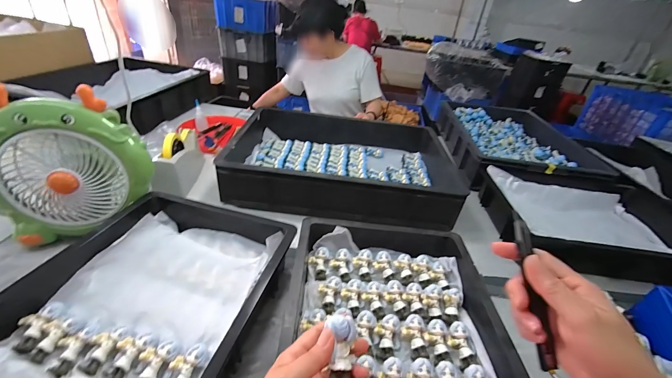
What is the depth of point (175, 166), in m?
0.725
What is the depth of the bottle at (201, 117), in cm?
102.7
